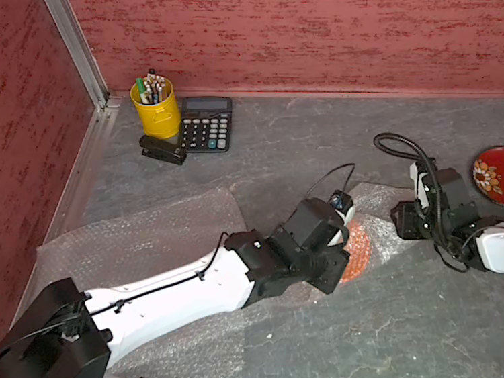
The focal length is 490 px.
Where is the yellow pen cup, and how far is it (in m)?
(159, 121), 1.086 m
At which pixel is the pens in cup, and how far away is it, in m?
(152, 88), 1.011 m
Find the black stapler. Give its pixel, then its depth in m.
(167, 152), 1.083 m
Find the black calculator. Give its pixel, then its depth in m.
(205, 124), 1.141 m
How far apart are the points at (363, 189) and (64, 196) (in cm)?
67.5
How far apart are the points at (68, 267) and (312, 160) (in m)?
0.54
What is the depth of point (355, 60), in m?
1.18
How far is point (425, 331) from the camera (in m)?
0.87
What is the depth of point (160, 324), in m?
0.49
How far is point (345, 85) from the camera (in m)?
1.26
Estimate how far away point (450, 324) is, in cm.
87.8
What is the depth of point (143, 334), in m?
0.48
